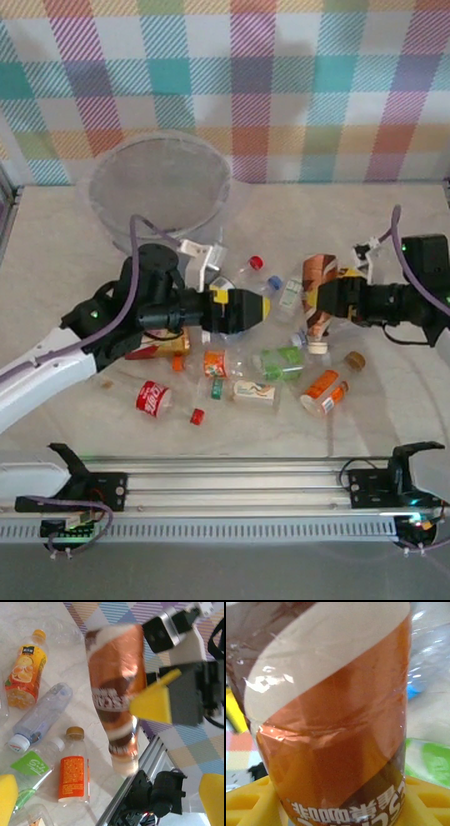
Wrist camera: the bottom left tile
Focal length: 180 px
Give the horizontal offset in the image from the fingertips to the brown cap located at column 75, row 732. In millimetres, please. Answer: left by 67 millimetres
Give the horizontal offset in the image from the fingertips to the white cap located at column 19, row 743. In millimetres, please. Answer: left by 146 millimetres
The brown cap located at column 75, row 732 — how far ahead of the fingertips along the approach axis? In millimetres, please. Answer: 271 millimetres
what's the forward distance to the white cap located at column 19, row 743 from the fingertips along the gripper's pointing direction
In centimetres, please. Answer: 18.5 centimetres
